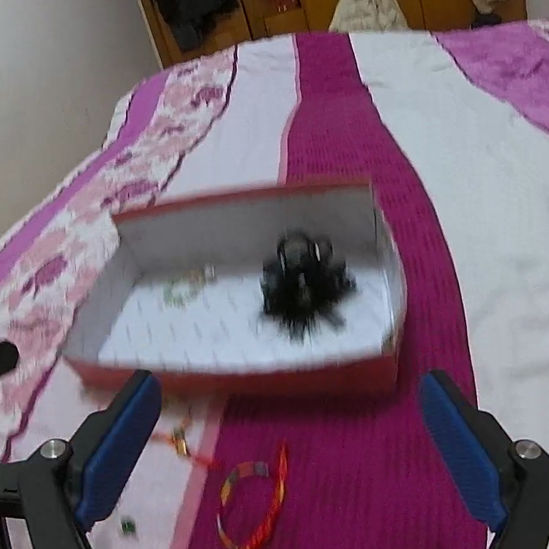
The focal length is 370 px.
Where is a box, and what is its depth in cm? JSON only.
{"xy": [208, 344], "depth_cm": 31.0}
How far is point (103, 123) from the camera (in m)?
2.186
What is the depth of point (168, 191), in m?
0.574
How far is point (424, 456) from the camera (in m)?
0.197
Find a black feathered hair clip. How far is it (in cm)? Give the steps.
Position in the image: (305, 281)
Edges: (290, 335), (322, 238)
Size in the image = √((322 - 290)² + (335 - 238)²) = 102 px
Real size ≈ 8.6 cm
Depth = focal length · real size / size in the image = 370 · 8.6 / 102 = 31.2 cm
